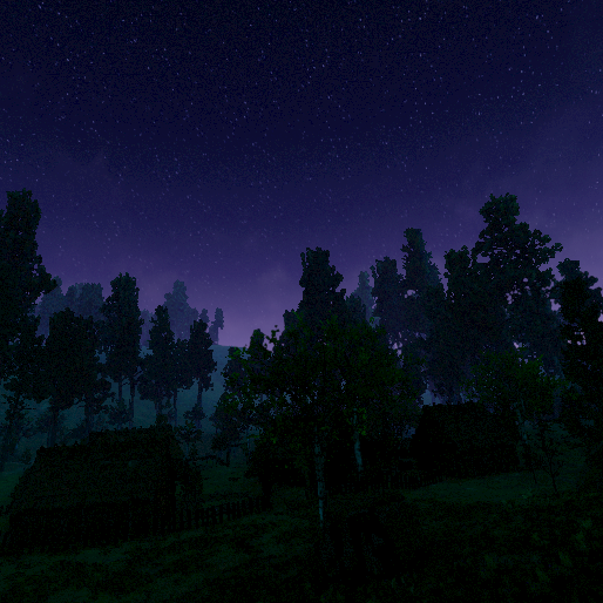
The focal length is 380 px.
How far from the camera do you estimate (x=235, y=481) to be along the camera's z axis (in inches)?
2005

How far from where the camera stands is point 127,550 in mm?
22425

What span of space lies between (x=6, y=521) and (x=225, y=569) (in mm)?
33653

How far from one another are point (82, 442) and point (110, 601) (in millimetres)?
56073

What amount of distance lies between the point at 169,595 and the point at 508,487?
33588mm

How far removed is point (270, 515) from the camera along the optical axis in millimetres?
28148

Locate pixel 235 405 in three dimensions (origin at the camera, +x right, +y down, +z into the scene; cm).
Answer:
(-282, 432, 1541)

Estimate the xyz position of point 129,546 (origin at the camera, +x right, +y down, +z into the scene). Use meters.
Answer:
(-11.18, 15.78, 23.42)

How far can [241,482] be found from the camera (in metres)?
50.0

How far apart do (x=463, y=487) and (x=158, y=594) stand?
31957 millimetres

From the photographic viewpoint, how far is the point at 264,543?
20720mm

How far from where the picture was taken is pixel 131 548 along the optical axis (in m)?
22.5

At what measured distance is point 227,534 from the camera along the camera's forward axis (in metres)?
23.6

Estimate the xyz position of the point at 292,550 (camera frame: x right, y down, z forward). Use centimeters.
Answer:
(-54, 1270, 1894)

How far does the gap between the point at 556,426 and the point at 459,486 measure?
5025 centimetres

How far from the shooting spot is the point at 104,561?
2073 centimetres

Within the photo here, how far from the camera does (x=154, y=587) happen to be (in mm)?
16790
